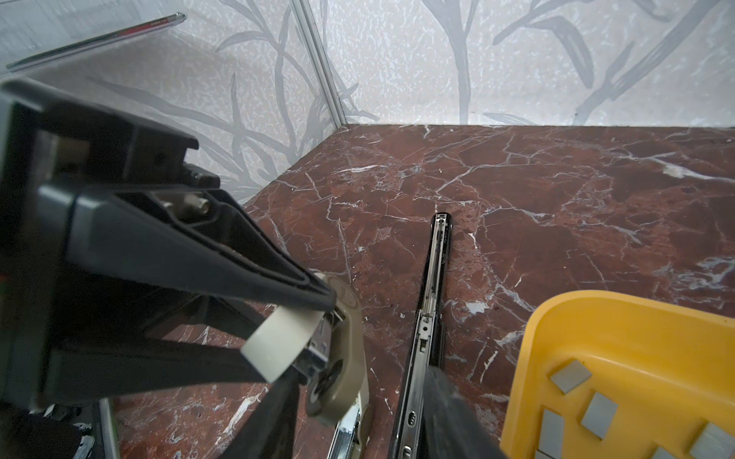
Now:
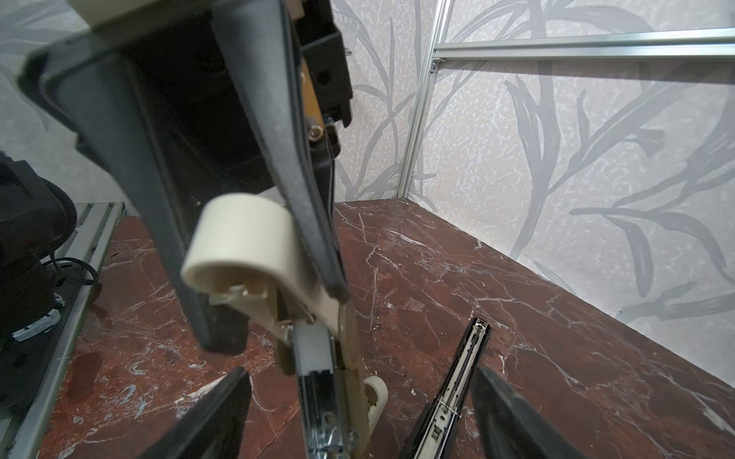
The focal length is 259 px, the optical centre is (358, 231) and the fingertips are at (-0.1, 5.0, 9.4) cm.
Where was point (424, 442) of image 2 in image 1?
[414, 358]
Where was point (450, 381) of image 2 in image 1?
[426, 290]
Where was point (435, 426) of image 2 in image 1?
[420, 339]
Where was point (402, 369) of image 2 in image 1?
[387, 301]
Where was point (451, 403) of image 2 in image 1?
[431, 308]
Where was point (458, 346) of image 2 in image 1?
[428, 250]
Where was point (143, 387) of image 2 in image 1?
[187, 448]
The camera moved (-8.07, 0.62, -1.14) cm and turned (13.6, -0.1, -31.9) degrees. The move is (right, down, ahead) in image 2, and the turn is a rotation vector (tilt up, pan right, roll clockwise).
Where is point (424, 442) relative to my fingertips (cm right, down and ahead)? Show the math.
Same point in image 1: (414, 358)
Lens distortion: small
Without the rotation = (414, 358) rotated by (-13.6, 0.1, 31.9) degrees = (317, 457)
Disparity in x = 317 - 424 = -107 px
Pixels from centre = 317 - 358 = -41 px
Depth = (focal length * move right - pixels from centre * move ahead) / disparity = (259 * (-8.07) - (-41) * (-1.14)) / (-107) = (-2090.13 - 46.74) / (-107) = -2136.87 / (-107) = 20.0 cm
Right of the camera ~ 5.2 cm
Down from the camera ~ 15.3 cm
From the fingertips = (right, down, depth) - fingertips = (5.2, 15.3, 20.0) - (-0.1, 5.0, 9.4) = (5.3, 10.3, 10.6) cm
Between the fingers? no
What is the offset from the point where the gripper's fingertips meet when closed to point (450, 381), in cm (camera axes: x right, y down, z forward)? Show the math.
Same point in image 1: (426, 290)
Lens distortion: small
Without the rotation = (426, 290) rotated by (-13.6, 0.1, 31.9) degrees = (370, 388)
Disparity in x = 370 - 450 = -80 px
Pixels from centre = 370 - 358 = 12 px
Depth = (focal length * move right - pixels from centre * move ahead) / disparity = (259 * (-8.07) - 12 * (-1.14)) / (-80) = (-2090.13 - (-13.68)) / (-80) = -2076.45 / (-80) = 26.0 cm
Right of the camera ~ 9.3 cm
Down from the camera ~ 14.2 cm
From the fingertips = (right, down, depth) - fingertips = (9.3, 14.2, 26.0) - (-0.1, 5.0, 9.4) = (9.4, 9.2, 16.6) cm
Between the fingers? no
